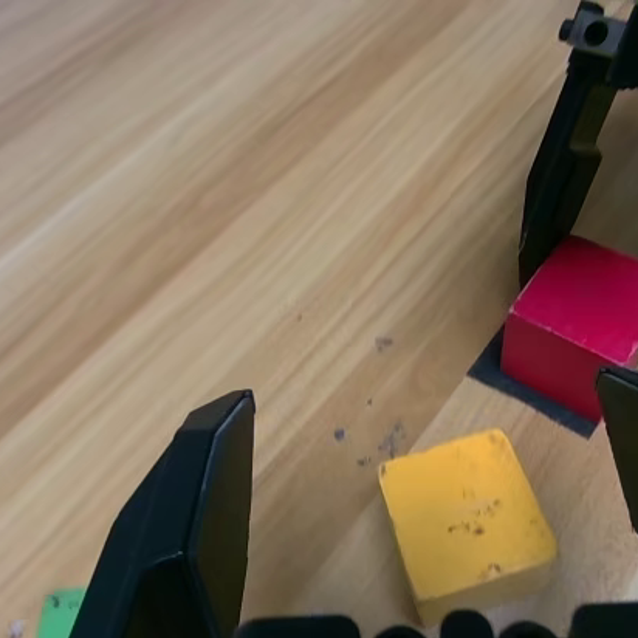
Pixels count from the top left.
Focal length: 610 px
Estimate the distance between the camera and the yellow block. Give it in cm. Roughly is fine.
About 16 cm from the camera.

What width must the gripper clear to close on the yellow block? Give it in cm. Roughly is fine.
It's about 4 cm across.

